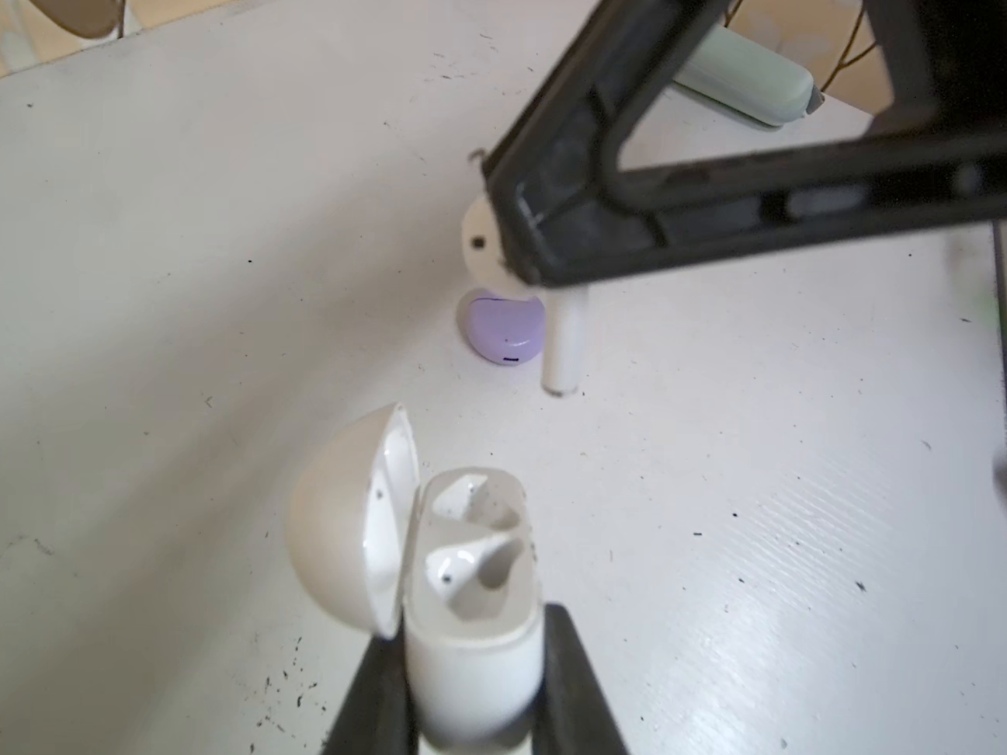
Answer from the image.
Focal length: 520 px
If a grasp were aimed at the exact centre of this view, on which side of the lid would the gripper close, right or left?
right
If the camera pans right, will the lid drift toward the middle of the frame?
no
